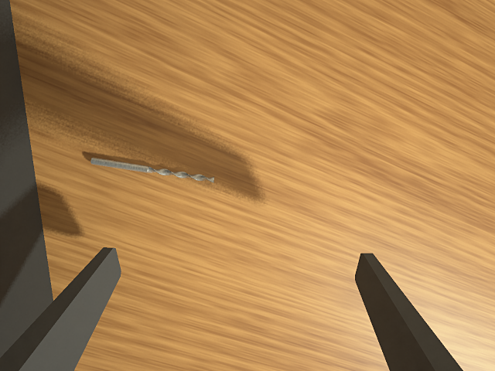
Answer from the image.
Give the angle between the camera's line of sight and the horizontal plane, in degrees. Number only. 81
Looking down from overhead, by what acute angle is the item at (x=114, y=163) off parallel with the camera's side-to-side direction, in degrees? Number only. 9
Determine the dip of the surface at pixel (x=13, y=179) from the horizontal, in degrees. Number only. 90
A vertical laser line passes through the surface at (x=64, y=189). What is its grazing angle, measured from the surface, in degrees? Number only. 90
